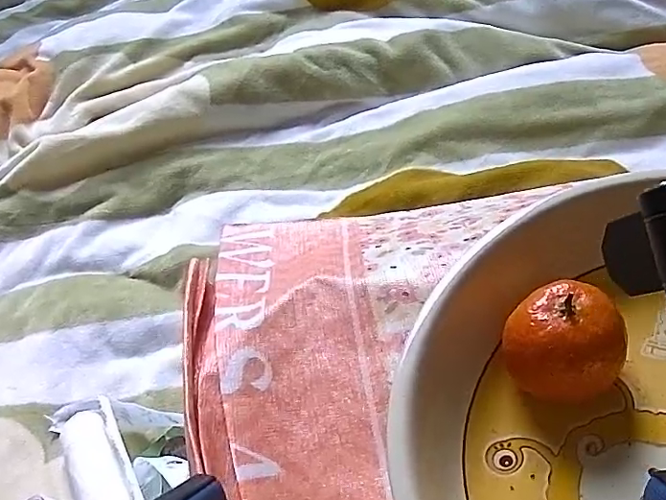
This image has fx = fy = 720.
[request] Any idea how wide the tiny mandarin is?
[reply] 3.9 cm.
[request] How far is the tiny mandarin from where the picture was taken?
[reply] 21.3 cm.
